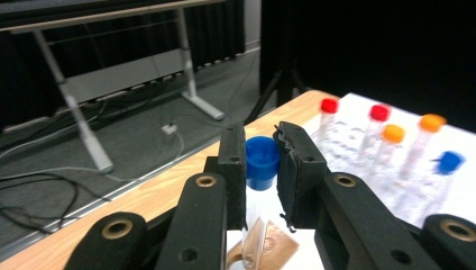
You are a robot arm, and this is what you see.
Which would the camera see as farther away: the blue cap near (451, 160) or the red cap near (329, 105)? -> The red cap
How long does the blue cap near (451, 160) measure from end to end? Report lengths in centimetres. -> Approx. 2.2 cm
